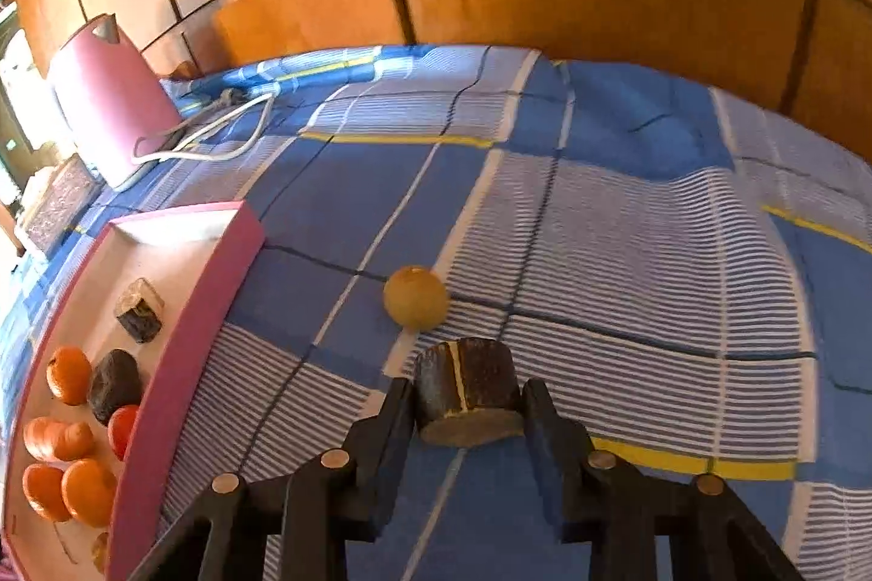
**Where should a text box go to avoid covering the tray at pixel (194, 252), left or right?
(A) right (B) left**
A

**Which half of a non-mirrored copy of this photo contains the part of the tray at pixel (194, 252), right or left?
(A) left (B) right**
A

